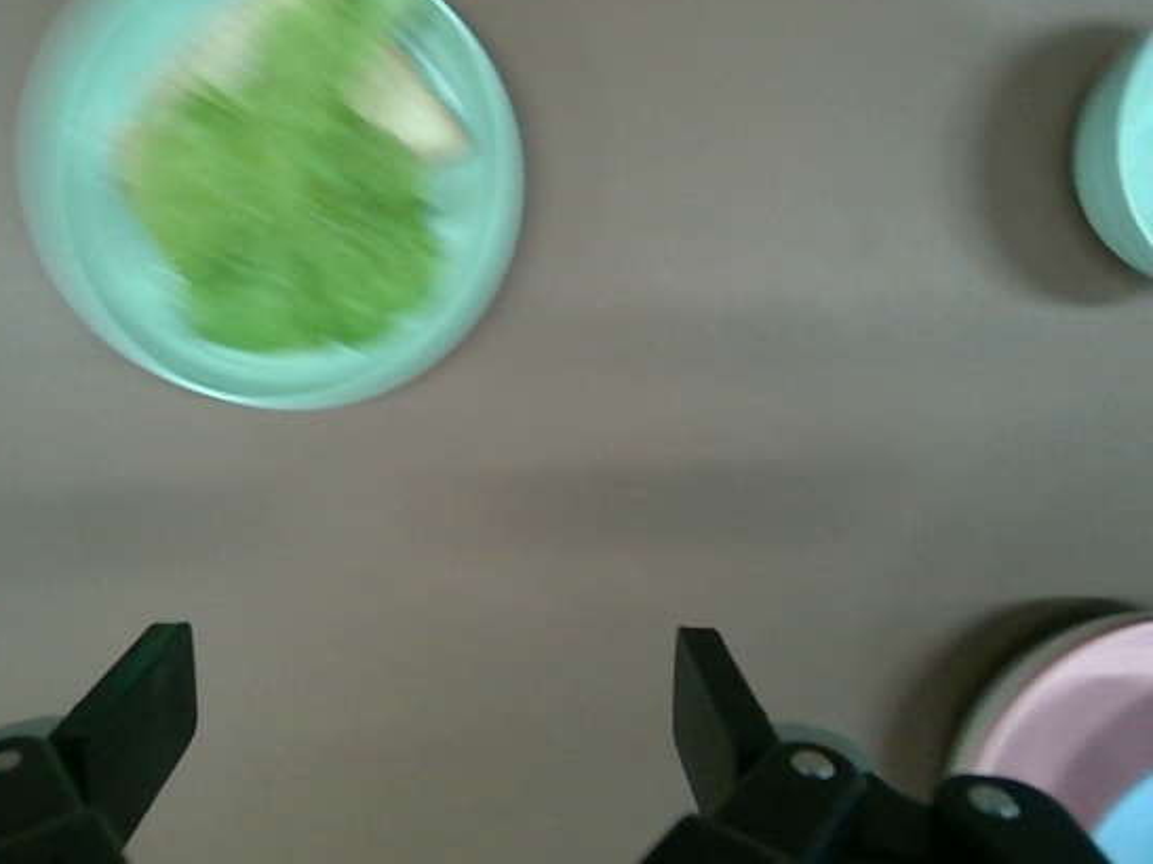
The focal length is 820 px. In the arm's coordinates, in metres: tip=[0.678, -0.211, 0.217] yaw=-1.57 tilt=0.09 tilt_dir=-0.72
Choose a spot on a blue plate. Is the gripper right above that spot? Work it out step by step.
Blue plate: pixel (144, 9)
Going straight down, the gripper lands at: (435, 494)
Error right in the image ≈ -0.118 m
Error up in the image ≈ 0.212 m
Image right, in the arm's axes = (cos(yaw), sin(yaw)) = (cos(-1.57), sin(-1.57)) = (0.001, -1.000)
Image up, in the arm's axes = (-sin(yaw), cos(yaw)) = (1.000, 0.001)
Move = error right × image right + error up × image up = -0.118 × (0.001, -1.000) + 0.212 × (1.000, 0.001) = (0.212, 0.118) m
Goal = tip + move = (0.678, -0.211) + (0.212, 0.118) = (0.890, -0.093) m
Distance to move = √(0.212² + 0.118²) = 0.243 m
Lined up (within 0.02 m)? 0.243 ≥ 0.02, so no
